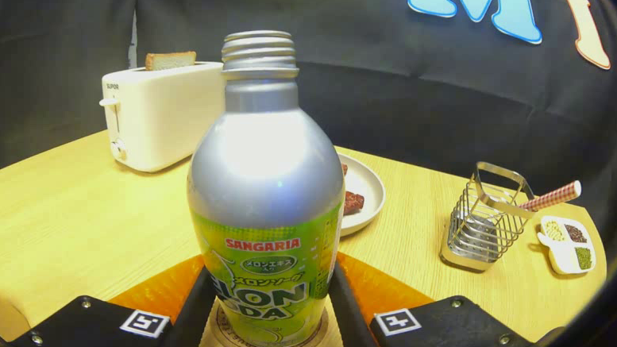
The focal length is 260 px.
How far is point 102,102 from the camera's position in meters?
0.293

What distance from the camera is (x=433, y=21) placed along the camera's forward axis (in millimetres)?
380

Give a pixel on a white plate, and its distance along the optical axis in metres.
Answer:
(364, 186), 0.328 metres

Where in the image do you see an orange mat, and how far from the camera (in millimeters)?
(158, 292), 89 millimeters

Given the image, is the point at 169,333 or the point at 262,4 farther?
the point at 262,4

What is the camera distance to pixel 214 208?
0.080m

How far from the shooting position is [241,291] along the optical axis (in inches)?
3.84

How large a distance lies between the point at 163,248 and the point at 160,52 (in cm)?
79.9

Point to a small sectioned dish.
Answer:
(568, 244)

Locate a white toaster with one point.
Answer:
(158, 116)

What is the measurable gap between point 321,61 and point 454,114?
308mm

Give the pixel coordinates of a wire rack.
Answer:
(483,218)

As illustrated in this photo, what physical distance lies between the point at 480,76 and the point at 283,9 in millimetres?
459

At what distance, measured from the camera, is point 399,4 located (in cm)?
39.0

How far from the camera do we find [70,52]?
46.0 cm

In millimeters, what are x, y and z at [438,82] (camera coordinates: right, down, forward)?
(262, -193, 435)

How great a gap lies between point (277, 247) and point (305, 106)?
1.737 feet

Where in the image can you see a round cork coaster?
[233,344]

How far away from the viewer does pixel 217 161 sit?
80 millimetres

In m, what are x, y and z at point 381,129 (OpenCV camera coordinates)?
(0.155, -0.103, 0.524)

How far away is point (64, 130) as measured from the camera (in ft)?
1.800

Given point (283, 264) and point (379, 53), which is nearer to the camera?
point (283, 264)

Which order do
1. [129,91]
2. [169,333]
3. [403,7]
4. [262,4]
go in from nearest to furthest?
[169,333] < [129,91] < [403,7] < [262,4]
